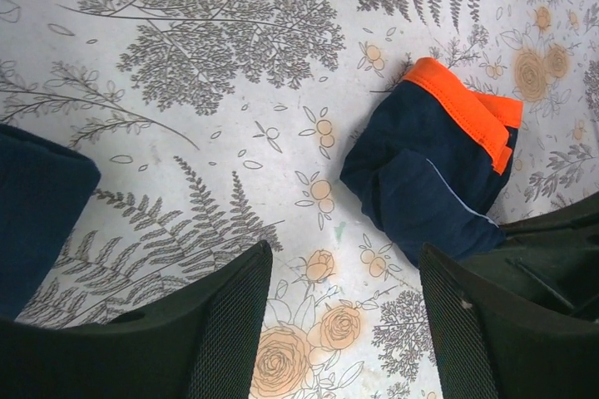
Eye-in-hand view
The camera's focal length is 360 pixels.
Would moving the gripper ahead by 20 cm leave its fingertips short of the orange waistband at pixel [455, 95]? Answer: No
The orange waistband at pixel [455, 95] left of gripper? Answer: No
